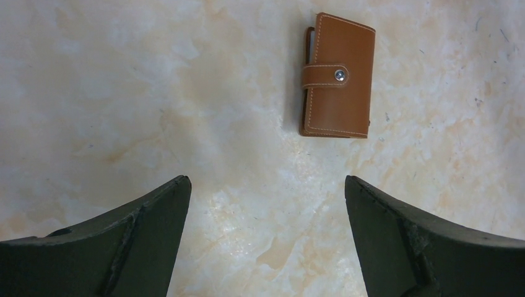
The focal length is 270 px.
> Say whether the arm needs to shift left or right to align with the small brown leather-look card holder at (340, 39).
right
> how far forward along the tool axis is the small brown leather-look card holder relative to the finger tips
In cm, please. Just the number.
14.6
